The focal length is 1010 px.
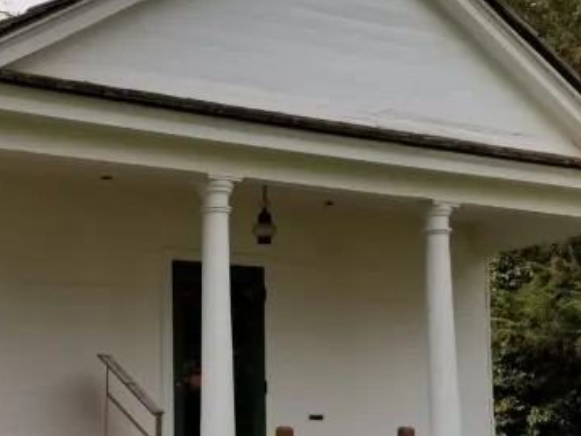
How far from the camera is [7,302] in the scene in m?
7.31

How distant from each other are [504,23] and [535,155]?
1.25 metres

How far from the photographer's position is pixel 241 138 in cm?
684

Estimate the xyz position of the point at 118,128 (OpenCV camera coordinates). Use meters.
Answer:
(-1.09, -0.56, 6.35)

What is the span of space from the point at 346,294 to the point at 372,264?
16.2 inches

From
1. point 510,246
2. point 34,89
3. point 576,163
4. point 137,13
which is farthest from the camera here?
point 510,246

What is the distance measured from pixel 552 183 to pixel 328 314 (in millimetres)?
2192

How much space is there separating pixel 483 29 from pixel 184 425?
4.13m

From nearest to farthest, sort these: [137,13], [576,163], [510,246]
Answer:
[137,13] < [576,163] < [510,246]

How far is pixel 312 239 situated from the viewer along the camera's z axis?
9.06 metres

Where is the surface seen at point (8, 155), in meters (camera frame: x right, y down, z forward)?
(-1.77, -0.39, 6.25)

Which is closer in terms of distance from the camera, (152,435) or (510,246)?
(152,435)

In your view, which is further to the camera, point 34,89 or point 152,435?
point 152,435

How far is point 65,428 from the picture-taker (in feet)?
24.2

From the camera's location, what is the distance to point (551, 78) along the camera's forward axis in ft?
29.3

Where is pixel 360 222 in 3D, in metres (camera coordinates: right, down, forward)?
(0.64, 0.04, 9.37)

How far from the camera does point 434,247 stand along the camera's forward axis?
8.01 m

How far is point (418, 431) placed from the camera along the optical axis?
9.33 meters

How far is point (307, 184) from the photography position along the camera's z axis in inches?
287

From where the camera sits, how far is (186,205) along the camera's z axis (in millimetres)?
8361

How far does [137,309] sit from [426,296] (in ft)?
7.54

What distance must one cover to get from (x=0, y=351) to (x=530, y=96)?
16.5 feet

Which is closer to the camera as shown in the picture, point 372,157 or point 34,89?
point 34,89
